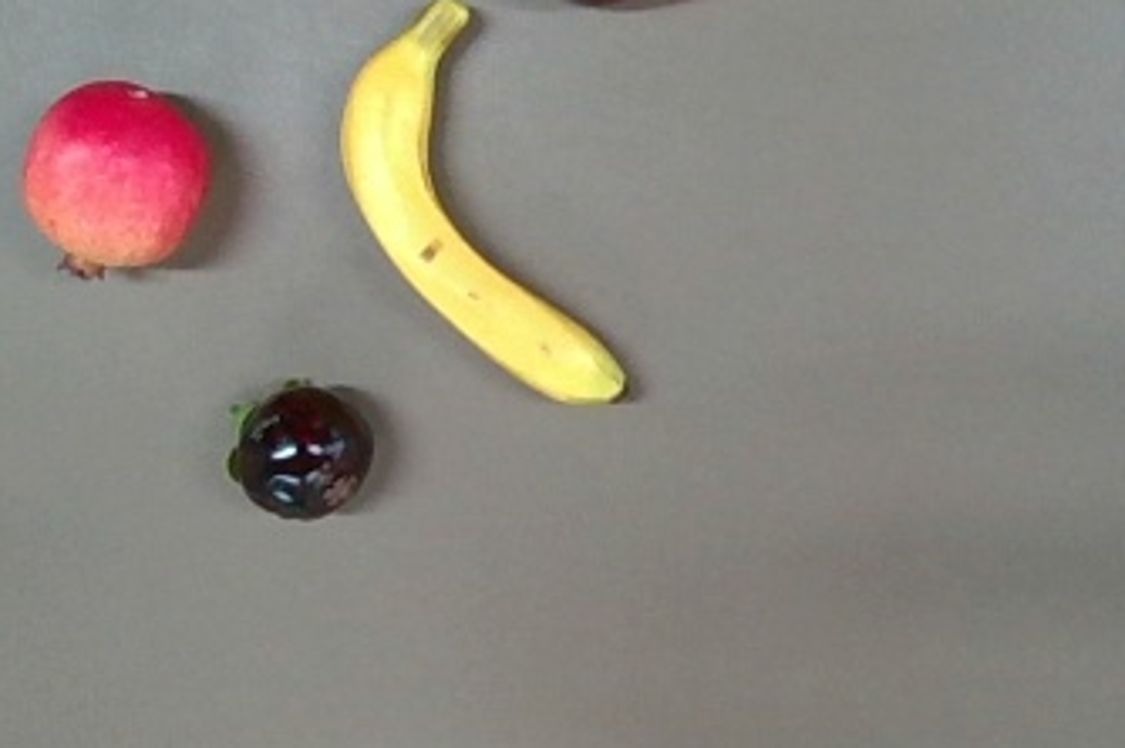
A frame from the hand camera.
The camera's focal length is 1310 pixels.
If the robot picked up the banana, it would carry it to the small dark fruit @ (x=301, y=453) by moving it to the left in the frame.
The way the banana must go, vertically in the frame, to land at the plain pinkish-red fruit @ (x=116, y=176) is up.
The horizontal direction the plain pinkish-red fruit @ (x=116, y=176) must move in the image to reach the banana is right.
